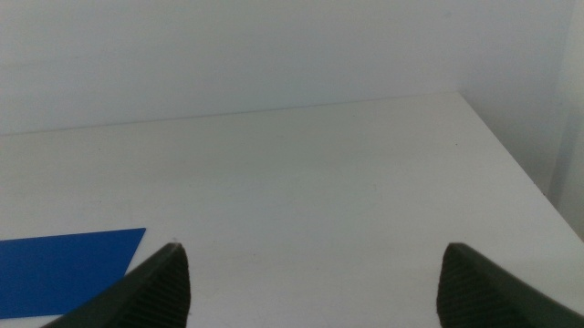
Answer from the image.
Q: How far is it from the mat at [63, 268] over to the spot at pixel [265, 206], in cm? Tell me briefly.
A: Approximately 19.3cm.
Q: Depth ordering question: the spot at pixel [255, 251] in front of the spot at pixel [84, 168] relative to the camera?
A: yes
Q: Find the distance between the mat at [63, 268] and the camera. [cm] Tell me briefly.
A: 37.4cm.
